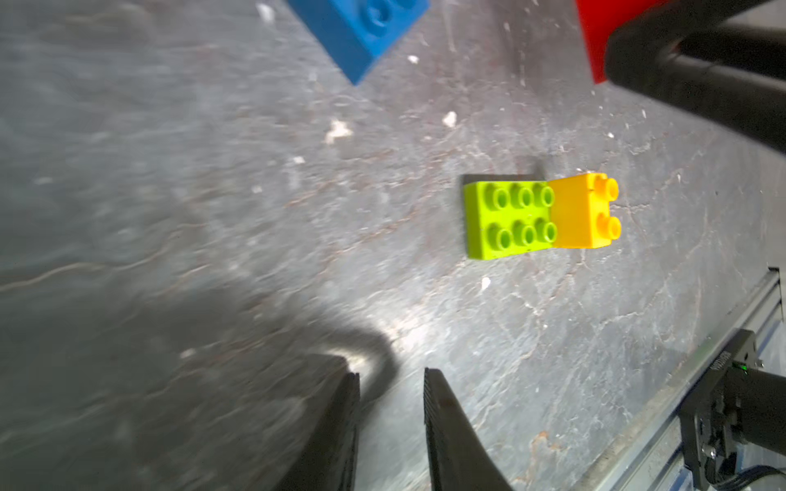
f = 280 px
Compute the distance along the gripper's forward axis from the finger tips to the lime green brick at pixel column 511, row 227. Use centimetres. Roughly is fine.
About 5 centimetres.

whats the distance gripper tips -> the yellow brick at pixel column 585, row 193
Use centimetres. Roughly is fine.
The fingertips are 11 centimetres from the yellow brick at pixel column 585, row 193.

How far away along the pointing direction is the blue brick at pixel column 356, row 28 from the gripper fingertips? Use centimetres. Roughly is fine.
Close to 4 centimetres.

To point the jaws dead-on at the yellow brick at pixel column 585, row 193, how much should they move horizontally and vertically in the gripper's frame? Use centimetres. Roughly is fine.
The alignment correction needed for the yellow brick at pixel column 585, row 193 in the gripper's frame is 9 centimetres right and 5 centimetres up.

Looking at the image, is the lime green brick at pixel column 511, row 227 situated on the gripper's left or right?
From what I can see, right.

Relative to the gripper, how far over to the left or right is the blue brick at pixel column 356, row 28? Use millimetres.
10 millimetres left.

